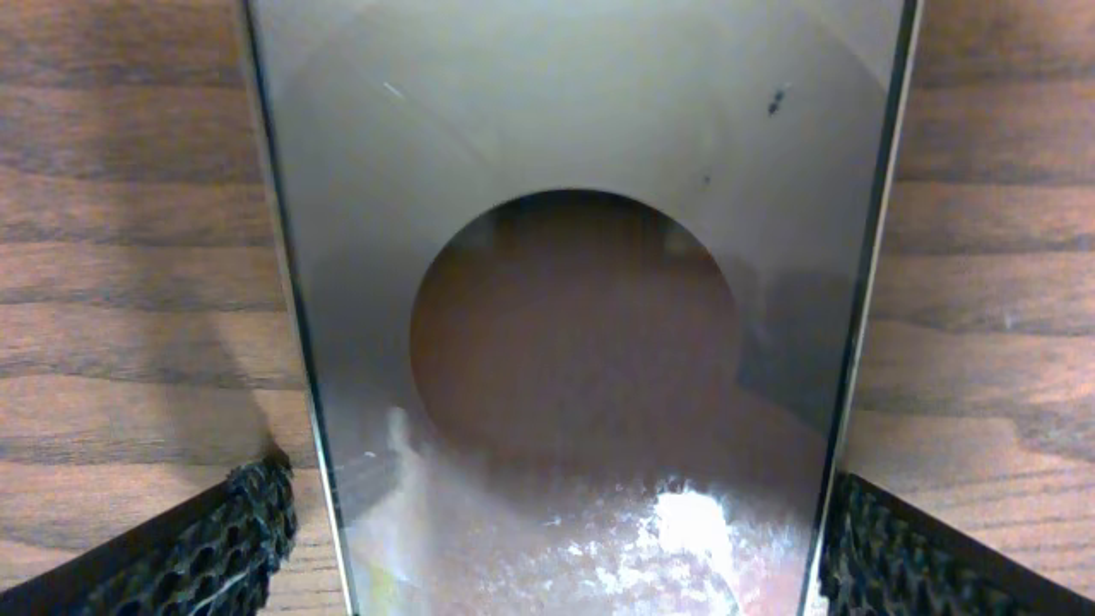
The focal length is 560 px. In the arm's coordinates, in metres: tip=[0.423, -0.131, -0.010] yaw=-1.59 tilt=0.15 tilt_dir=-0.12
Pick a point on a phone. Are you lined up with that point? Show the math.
Phone: at (579, 177)
Going straight down, the gripper lands at: (546, 505)
Offset right in the image ~ 0.004 m
Offset up in the image ~ 0.056 m
Image right, in the arm's axes = (cos(yaw), sin(yaw)) = (cos(-1.59), sin(-1.59)) = (-0.019, -1.000)
Image up, in the arm's axes = (-sin(yaw), cos(yaw)) = (1.000, -0.019)
Move = offset right * image right + offset up * image up = 0.004 * (-0.019, -1.000) + 0.056 * (1.000, -0.019) = (0.056, -0.005) m
Goal = tip + move = (0.423, -0.131) + (0.056, -0.005) = (0.479, -0.136) m
Length of the move = sqrt(0.056**2 + (-0.005)**2) = 0.056 m
Lined up (within 0.02 m)? 0.056 >= 0.02, so no
